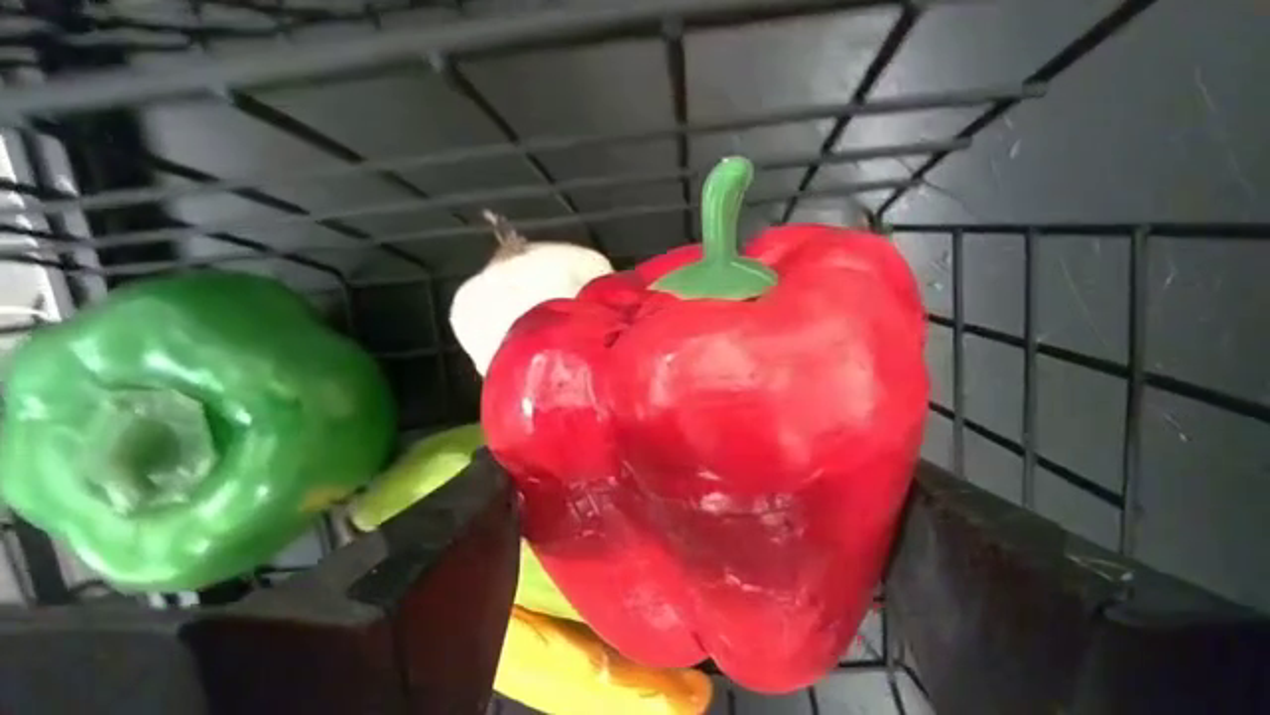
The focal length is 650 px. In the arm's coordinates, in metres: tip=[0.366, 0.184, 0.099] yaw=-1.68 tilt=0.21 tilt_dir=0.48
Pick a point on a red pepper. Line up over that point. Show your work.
Red pepper: pixel (699, 447)
Where the gripper would land: (700, 476)
Offset right in the picture ≈ 0.000 m
Offset up in the picture ≈ 0.014 m
Picture right, in the arm's axes = (cos(yaw), sin(yaw)) = (cos(-1.68), sin(-1.68)) = (-0.109, -0.994)
Picture up, in the arm's axes = (-sin(yaw), cos(yaw)) = (0.994, -0.109)
Move = offset right × picture right + offset up × picture up = 0.000 × (-0.109, -0.994) + 0.014 × (0.994, -0.109) = (0.014, -0.002) m
Goal = tip + move = (0.366, 0.184) + (0.014, -0.002) = (0.380, 0.182) m
Length of the move = √(0.014² + (-0.002)²) = 0.014 m
Lined up before moving (within 0.02 m)? 0.014 < 0.02, so yes
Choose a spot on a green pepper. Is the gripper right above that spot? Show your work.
Green pepper: pixel (181, 426)
Where the gripper would land: (700, 476)
Offset right in the picture ≈ -0.116 m
Offset up in the picture ≈ 0.001 m
Picture right, in the arm's axes = (cos(yaw), sin(yaw)) = (cos(-1.68), sin(-1.68)) = (-0.109, -0.994)
Picture up, in the arm's axes = (-sin(yaw), cos(yaw)) = (0.994, -0.109)
Move = offset right × picture right + offset up × picture up = -0.116 × (-0.109, -0.994) + 0.001 × (0.994, -0.109) = (0.014, 0.115) m
Goal = tip + move = (0.366, 0.184) + (0.014, 0.115) = (0.380, 0.299) m
Length of the move = √(0.014² + 0.115²) = 0.116 m
Lined up (within 0.02 m)? 0.116 ≥ 0.02, so no
